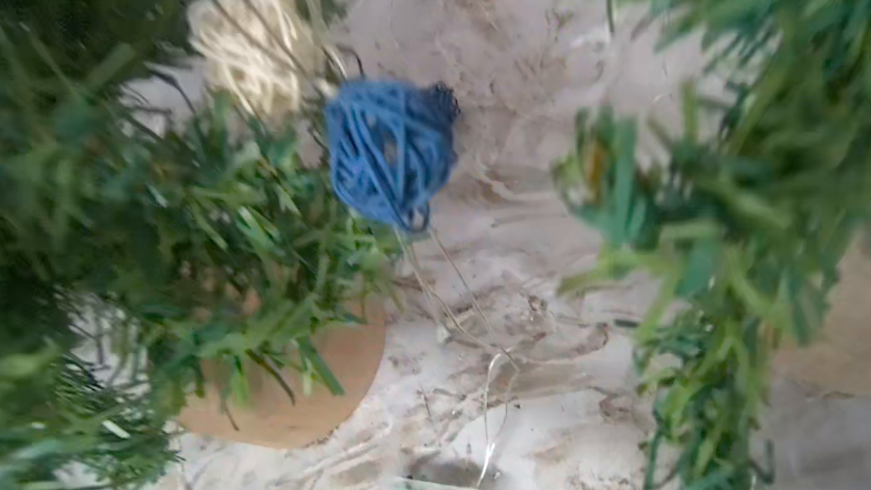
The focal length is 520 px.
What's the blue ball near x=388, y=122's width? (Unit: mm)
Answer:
29 millimeters
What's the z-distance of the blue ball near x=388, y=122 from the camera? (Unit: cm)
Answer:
11.4 centimeters
